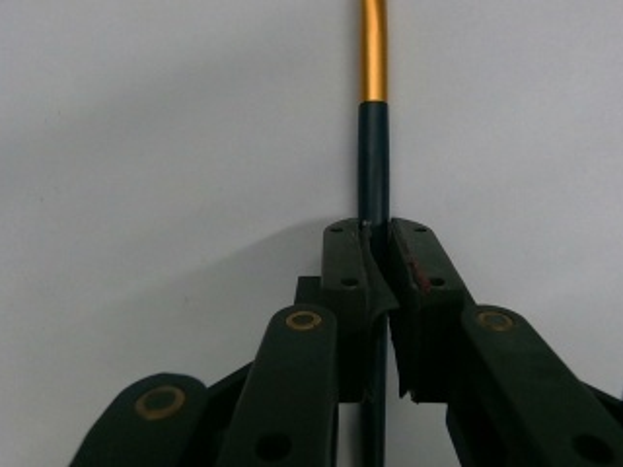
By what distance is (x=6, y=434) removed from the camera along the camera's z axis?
10.6 centimetres

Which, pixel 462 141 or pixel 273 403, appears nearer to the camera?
pixel 273 403

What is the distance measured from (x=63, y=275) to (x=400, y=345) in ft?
0.275

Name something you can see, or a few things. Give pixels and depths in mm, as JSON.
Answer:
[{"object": "gold ferrule", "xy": [374, 55], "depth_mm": 108}]

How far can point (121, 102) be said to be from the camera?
0.360 feet

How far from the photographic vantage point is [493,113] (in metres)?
0.108

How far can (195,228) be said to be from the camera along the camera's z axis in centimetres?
10.8

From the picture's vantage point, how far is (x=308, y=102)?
10.9cm

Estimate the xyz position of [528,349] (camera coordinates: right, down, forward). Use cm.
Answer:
(3.2, 1.7, 6.1)

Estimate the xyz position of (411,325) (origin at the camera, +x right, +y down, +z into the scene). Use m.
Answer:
(0.018, 0.016, 0.074)

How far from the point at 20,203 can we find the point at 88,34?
0.046m

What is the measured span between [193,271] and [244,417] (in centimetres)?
6.1

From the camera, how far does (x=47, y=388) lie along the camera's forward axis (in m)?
0.106

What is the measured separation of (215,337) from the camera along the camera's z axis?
10.7cm

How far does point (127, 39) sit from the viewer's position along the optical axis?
111 millimetres

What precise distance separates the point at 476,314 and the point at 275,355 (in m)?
0.034

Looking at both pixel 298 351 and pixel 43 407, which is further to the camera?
pixel 43 407
